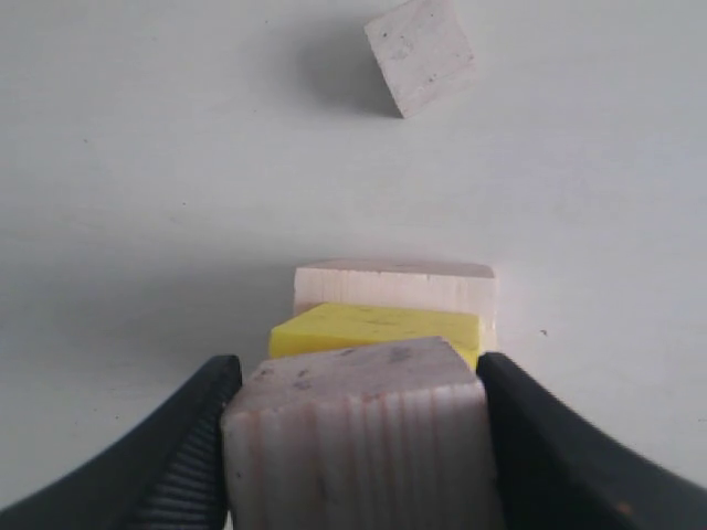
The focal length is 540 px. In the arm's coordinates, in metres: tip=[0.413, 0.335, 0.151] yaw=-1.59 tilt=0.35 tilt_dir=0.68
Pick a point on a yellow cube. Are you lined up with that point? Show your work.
Yellow cube: pixel (333, 326)
Going straight down, the gripper lands at: (358, 395)
Error right in the picture ≈ -0.018 m
Error up in the picture ≈ 0.003 m
Picture right, in the arm's axes = (cos(yaw), sin(yaw)) = (cos(-1.59), sin(-1.59)) = (-0.019, -1.000)
Picture up, in the arm's axes = (-sin(yaw), cos(yaw)) = (1.000, -0.019)
Move = error right * picture right + error up * picture up = -0.018 * (-0.019, -1.000) + 0.003 * (1.000, -0.019) = (0.003, 0.018) m
New position = tip + move = (0.413, 0.335) + (0.003, 0.018) = (0.416, 0.353) m
Distance to move = sqrt(0.003^2 + 0.018^2) = 0.018 m
Lined up (within 0.02 m)? 0.018 < 0.02, so yes
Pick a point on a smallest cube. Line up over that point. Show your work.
Smallest cube: pixel (418, 41)
Going straight down, the gripper lands at: (358, 395)
Error right in the picture ≈ -0.003 m
Error up in the picture ≈ 0.113 m
Picture right, in the arm's axes = (cos(yaw), sin(yaw)) = (cos(-1.59), sin(-1.59)) = (-0.019, -1.000)
Picture up, in the arm's axes = (-sin(yaw), cos(yaw)) = (1.000, -0.019)
Move = error right * picture right + error up * picture up = -0.003 * (-0.019, -1.000) + 0.113 * (1.000, -0.019) = (0.113, 0.001) m
New position = tip + move = (0.413, 0.335) + (0.113, 0.001) = (0.526, 0.336) m
Distance to move = sqrt(0.113^2 + 0.001^2) = 0.113 m
Lined up before the move (within 0.02 m)? 0.113 >= 0.02, so no
